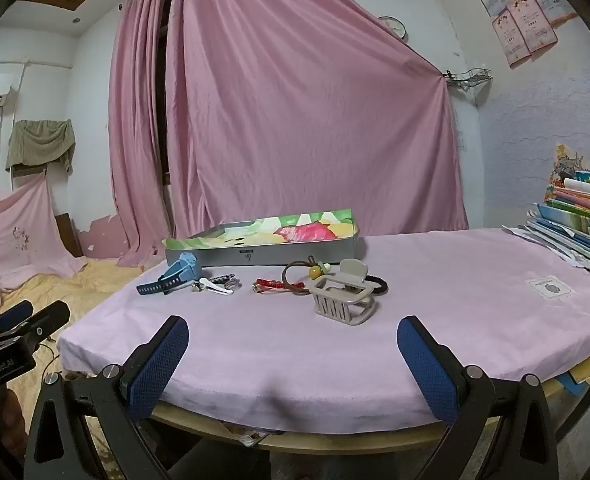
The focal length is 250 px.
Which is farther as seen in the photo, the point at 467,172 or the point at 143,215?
the point at 143,215

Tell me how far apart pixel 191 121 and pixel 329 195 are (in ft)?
2.703

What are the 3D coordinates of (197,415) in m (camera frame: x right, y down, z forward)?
(-0.086, 0.154, 0.166)

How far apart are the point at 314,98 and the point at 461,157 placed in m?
0.848

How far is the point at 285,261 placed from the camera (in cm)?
36.2

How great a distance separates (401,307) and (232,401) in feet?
0.576

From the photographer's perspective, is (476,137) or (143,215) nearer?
(476,137)

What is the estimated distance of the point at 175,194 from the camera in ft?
4.006

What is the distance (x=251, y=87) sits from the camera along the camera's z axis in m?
1.106

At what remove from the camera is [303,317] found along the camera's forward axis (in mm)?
231

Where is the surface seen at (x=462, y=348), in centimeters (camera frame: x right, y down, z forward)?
(13.0, 8.2, 14.5)

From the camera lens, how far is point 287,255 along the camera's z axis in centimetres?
35.7

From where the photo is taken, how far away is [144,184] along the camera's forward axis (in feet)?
4.550

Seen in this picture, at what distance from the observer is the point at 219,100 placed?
1096 millimetres

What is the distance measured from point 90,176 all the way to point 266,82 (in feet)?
5.712

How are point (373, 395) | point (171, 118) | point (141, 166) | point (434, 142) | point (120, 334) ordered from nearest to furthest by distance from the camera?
point (373, 395)
point (120, 334)
point (434, 142)
point (171, 118)
point (141, 166)

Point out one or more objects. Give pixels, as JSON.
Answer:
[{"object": "small white tag", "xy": [550, 287]}]

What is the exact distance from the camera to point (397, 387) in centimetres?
12.9
